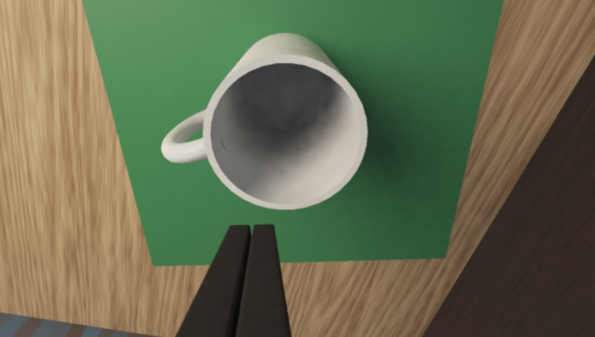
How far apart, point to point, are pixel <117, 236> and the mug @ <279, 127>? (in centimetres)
17.7 cm
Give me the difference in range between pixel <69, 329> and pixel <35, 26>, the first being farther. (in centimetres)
34.2 cm
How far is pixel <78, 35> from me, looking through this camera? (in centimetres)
22.3 cm
